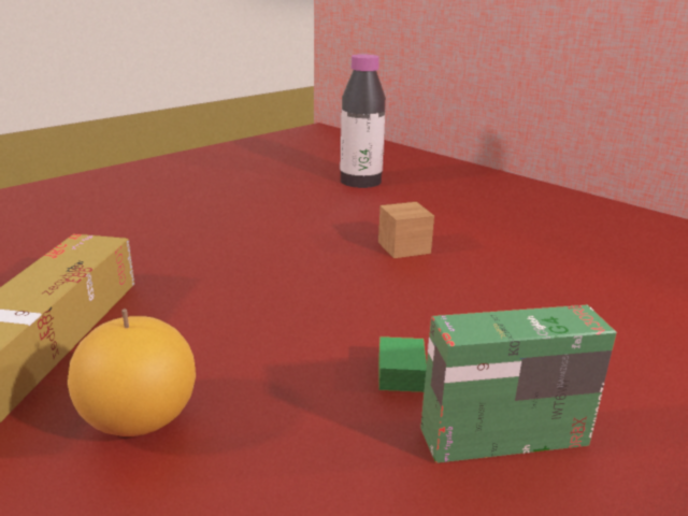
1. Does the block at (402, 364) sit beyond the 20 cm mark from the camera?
yes
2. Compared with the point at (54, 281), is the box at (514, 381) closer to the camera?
yes
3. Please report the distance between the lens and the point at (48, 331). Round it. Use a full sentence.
Relative to the camera, the point at (48, 331) sits at a depth of 39 cm.
